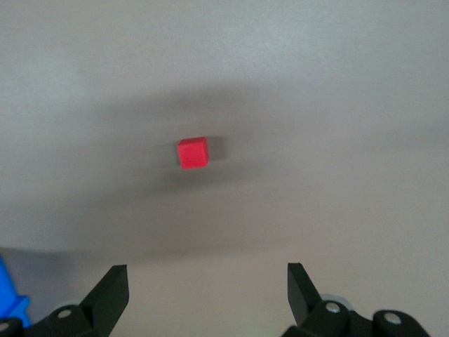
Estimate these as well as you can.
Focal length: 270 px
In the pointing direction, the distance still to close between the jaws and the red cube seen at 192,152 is 21.4 cm.
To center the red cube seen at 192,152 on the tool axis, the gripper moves 3.3 cm to the left and 5.8 cm up.
